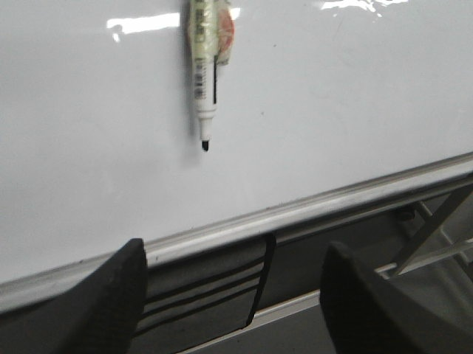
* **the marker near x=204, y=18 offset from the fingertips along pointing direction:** 5 in
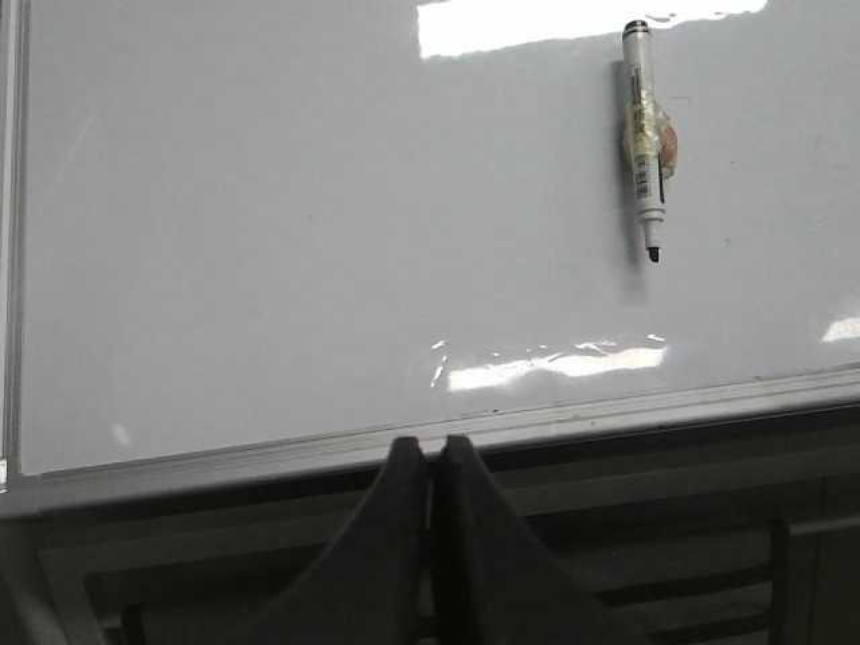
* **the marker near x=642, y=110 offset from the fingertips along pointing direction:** 10 in
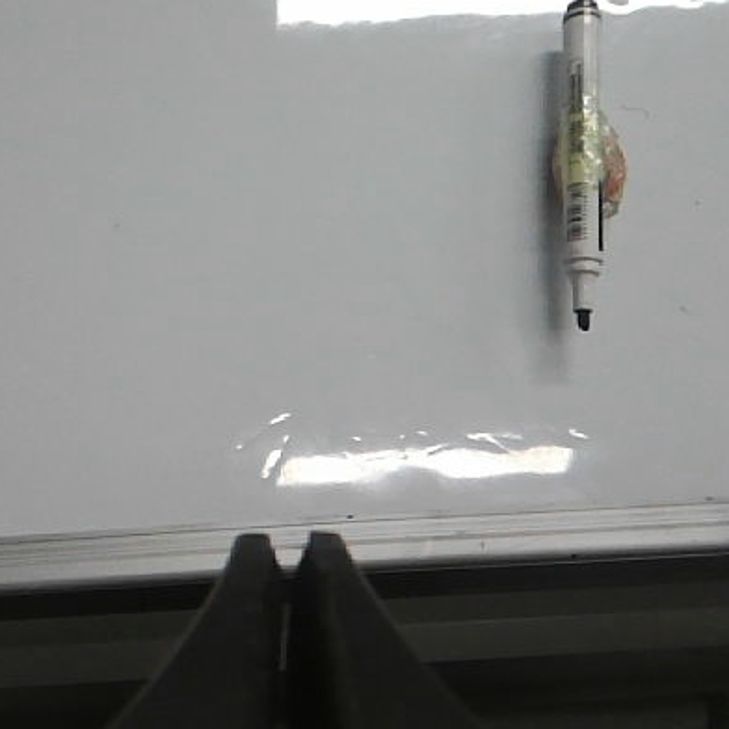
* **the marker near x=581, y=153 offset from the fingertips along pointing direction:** 10 in
